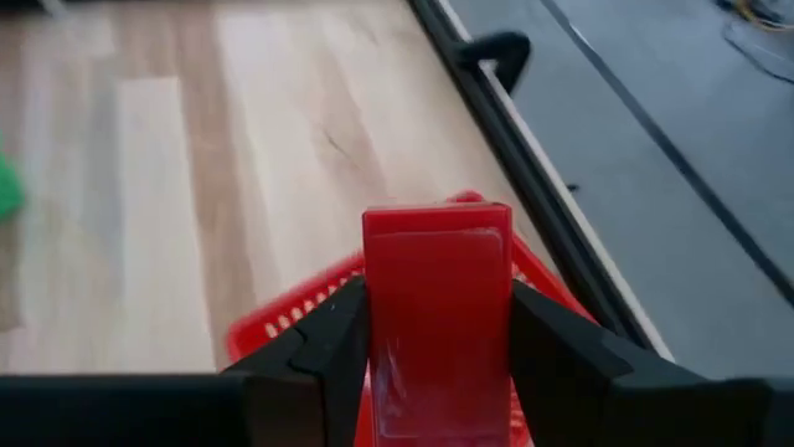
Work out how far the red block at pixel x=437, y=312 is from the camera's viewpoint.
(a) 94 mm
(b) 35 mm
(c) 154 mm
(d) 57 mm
a
